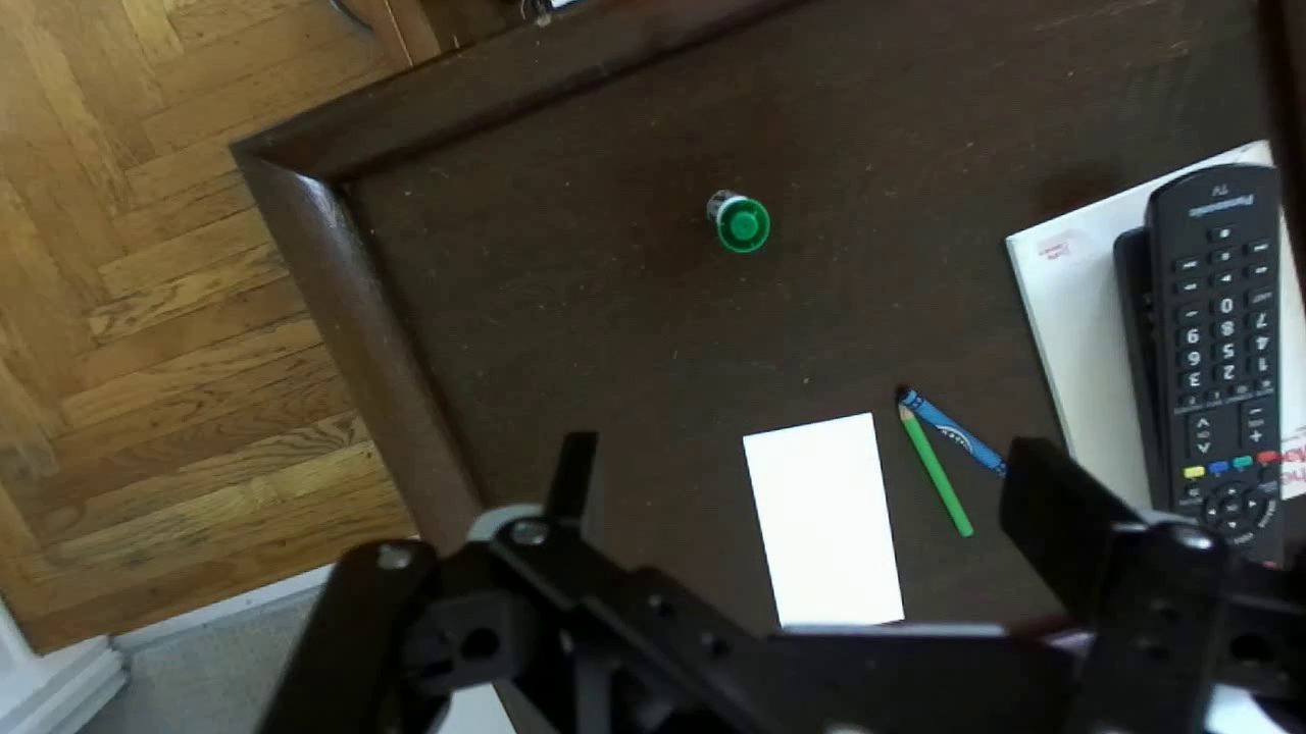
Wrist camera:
Looking from the camera, where would a wedge on the remote stop it from drifting sideways into the tiny green cap seen at (746,220), left or right?
(1) right
(2) left
(2)
Which of the tiny green cap seen at (746,220) or the remote would a right-to-left scan of the image pass over first?
(1) the remote
(2) the tiny green cap
(1)
